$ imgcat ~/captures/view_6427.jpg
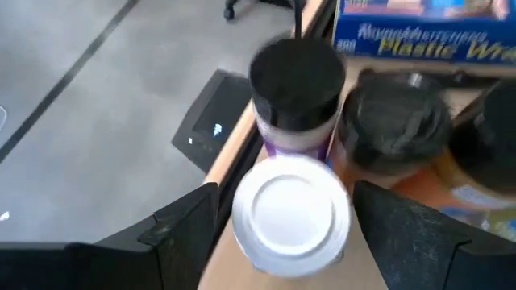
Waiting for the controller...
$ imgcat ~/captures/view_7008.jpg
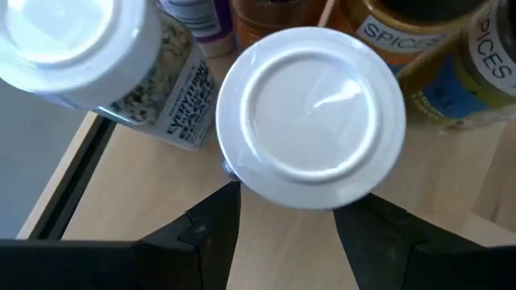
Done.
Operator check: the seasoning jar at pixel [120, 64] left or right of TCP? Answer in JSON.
{"answer": "left"}

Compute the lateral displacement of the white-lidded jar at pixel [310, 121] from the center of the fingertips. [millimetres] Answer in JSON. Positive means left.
{"left_mm": -1}

